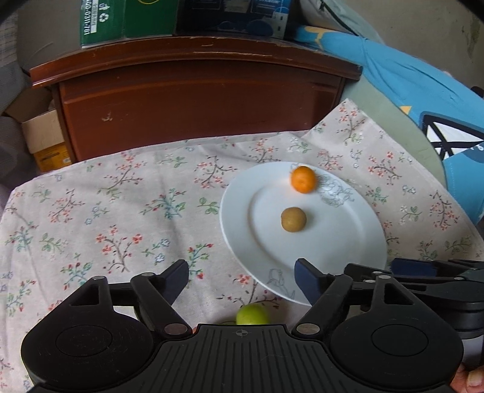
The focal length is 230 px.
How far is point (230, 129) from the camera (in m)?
0.33
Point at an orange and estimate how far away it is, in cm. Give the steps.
Pixel: (303, 176)
Endpoints: (290, 179), (317, 179)
Span in the image = 317 − 290 = 27 px
True span ≈ 3.5 cm
Distance from the camera = focal length × true span ÷ span in the image = 230 × 3.5 ÷ 27 = 29.8 cm
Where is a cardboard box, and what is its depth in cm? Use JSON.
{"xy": [264, 18], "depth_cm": 36.0}
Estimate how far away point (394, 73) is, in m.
0.25
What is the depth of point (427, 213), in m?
0.25
